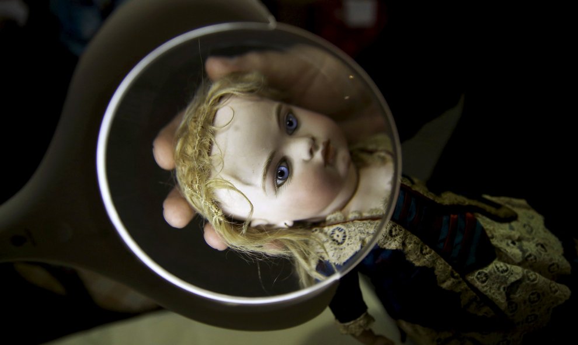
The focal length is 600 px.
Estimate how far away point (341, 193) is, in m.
0.308
